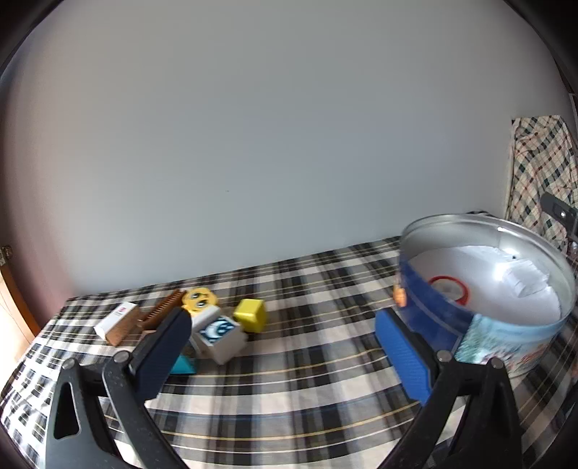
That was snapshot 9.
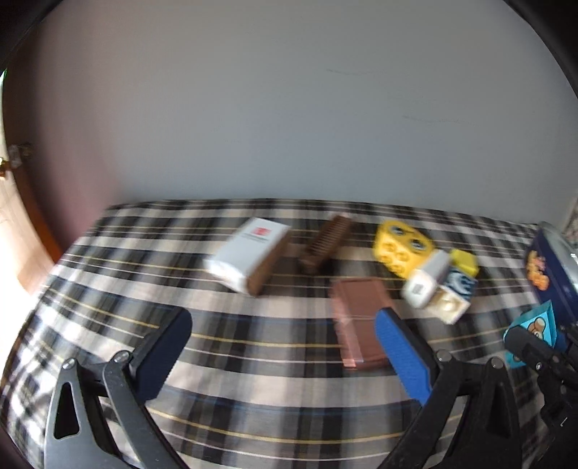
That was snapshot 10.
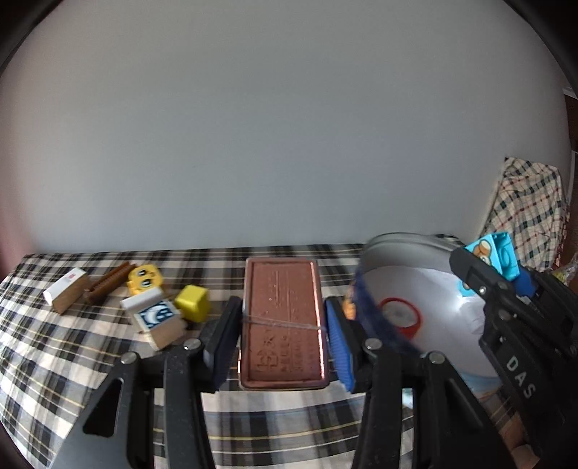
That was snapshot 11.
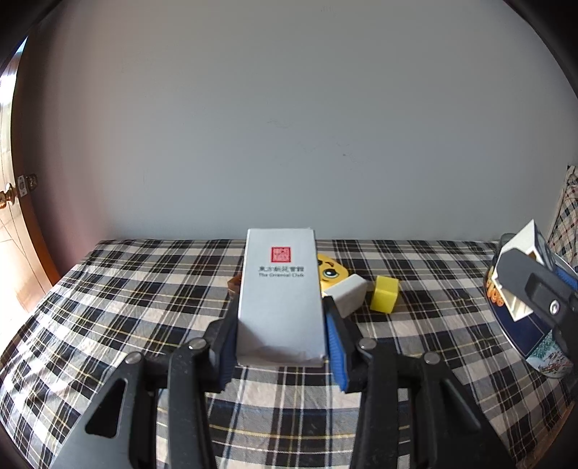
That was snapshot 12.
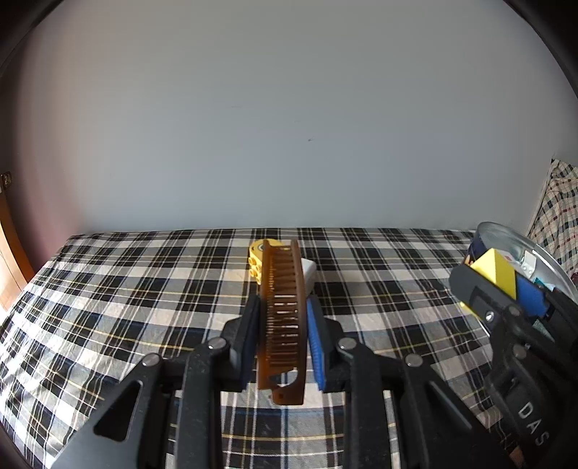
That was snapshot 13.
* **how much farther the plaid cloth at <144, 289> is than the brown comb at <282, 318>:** 0.11 m
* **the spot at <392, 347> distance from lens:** 0.16 m
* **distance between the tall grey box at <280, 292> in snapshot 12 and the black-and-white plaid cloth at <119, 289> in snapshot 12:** 0.27 m
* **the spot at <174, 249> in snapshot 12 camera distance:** 0.34 m
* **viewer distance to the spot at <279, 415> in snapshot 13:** 0.12 m
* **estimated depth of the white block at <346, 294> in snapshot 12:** 0.19 m
